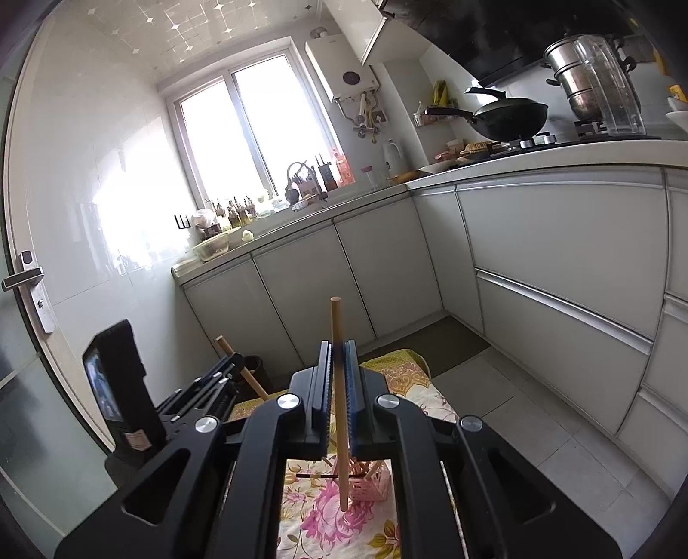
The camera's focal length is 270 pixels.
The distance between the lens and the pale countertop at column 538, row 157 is 0.39 m.
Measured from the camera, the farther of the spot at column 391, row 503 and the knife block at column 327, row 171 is the knife block at column 327, row 171.
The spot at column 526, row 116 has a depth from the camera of 0.57 m.
